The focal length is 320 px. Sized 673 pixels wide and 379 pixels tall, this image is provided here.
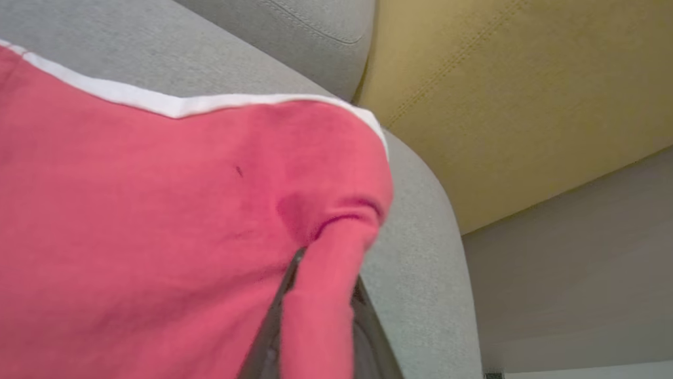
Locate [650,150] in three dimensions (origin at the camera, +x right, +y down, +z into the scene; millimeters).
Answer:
(369, -46, 394)

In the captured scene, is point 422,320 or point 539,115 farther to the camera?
point 539,115

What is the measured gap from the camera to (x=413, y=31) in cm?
42.0

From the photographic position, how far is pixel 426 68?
38.6cm

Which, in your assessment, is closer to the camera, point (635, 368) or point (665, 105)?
point (665, 105)

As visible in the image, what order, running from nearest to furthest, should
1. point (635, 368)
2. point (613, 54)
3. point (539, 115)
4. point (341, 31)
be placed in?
point (613, 54) < point (539, 115) < point (341, 31) < point (635, 368)

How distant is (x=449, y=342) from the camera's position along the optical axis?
8.65 inches

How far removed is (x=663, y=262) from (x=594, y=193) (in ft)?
0.395

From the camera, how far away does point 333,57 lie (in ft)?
1.347

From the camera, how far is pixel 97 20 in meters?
0.181

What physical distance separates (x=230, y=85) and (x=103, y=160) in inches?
4.38

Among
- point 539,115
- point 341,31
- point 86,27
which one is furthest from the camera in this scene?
point 341,31

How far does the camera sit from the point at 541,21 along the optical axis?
1.018ft

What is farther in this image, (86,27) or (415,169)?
(415,169)

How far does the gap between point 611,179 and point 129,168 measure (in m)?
0.555

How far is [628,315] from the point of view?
37.8cm

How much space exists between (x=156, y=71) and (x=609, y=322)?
537 millimetres

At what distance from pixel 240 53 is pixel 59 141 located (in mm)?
155

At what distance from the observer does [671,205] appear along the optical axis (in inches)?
15.31

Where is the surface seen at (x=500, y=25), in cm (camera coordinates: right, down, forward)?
(15.3, -15.2, 32.8)

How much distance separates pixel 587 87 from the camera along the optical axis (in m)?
0.343

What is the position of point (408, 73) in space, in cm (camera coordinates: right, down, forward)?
(8.4, -13.6, 40.7)

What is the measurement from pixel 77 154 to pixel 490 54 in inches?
13.93
